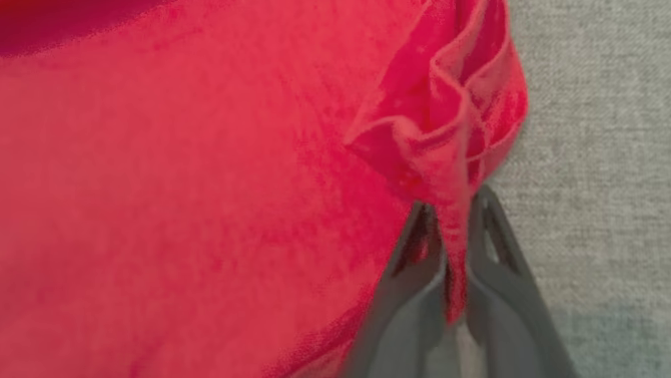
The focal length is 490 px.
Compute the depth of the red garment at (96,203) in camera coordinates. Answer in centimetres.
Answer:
It's roughly 12.9cm from the lens.
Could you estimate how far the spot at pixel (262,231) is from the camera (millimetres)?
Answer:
About 114mm from the camera.
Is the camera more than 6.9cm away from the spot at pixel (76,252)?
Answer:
yes
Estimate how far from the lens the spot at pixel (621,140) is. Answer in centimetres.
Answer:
Estimated at 9.7cm.
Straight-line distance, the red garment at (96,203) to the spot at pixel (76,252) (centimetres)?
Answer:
Somewhere around 1.2cm.
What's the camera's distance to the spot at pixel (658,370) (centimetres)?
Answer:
Approximately 8.4cm.
